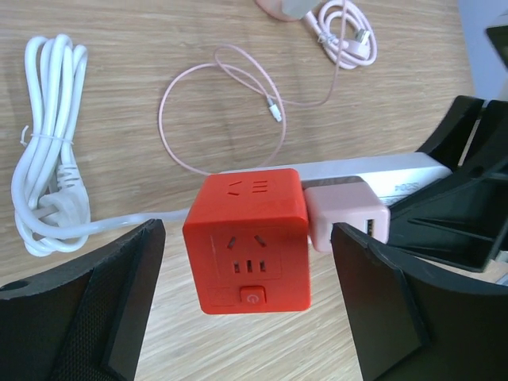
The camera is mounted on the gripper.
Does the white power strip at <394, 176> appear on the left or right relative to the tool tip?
right
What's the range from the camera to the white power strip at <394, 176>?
roughly 0.194 meters
